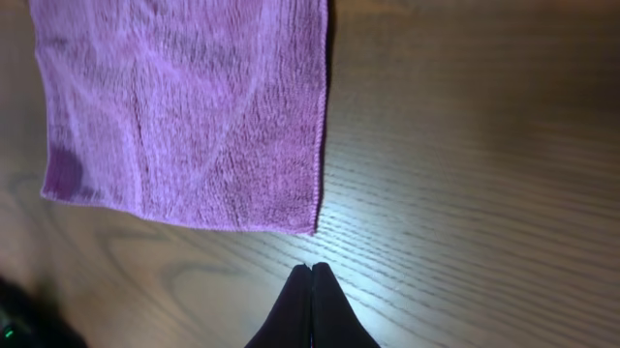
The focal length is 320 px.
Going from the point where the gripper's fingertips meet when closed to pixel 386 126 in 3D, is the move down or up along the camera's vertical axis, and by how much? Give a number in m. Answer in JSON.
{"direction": "up", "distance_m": 0.059}

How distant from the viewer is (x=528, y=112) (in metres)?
0.132

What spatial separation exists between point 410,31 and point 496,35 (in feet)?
0.119

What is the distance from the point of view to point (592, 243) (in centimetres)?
13.0

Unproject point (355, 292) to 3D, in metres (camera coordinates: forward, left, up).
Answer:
(0.187, -0.029, -0.072)

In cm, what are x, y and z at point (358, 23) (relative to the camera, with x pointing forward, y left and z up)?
(15.8, -2.6, 7.5)

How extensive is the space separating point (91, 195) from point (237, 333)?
0.190 m

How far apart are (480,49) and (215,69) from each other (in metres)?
0.151

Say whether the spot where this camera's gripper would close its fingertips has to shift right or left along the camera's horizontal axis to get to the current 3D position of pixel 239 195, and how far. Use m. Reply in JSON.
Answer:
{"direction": "left", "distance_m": 0.045}

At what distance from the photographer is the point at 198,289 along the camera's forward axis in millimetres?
257

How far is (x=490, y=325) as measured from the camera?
0.155 m

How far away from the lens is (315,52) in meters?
0.169

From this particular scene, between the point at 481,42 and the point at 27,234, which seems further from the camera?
the point at 27,234

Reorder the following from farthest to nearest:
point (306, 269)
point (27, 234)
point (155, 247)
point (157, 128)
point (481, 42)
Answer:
point (27, 234) > point (155, 247) > point (157, 128) > point (481, 42) > point (306, 269)

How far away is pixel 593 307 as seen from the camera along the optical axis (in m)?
0.134

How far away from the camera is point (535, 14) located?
0.411ft

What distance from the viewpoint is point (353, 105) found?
167 mm

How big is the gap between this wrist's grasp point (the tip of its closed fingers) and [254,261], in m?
0.135

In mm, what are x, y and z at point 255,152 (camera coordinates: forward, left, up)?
(200, 33, 13)

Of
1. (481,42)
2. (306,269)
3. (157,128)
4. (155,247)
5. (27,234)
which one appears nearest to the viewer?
(306,269)

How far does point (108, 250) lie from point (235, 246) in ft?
0.562

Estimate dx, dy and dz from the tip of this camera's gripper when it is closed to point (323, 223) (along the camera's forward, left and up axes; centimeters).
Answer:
(9.5, -1.0, 0.4)

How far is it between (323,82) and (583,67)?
0.111m

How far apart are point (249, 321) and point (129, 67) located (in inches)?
8.57

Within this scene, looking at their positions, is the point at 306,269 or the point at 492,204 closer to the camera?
the point at 306,269

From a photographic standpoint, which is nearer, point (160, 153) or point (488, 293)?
point (488, 293)

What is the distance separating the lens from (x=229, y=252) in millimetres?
232
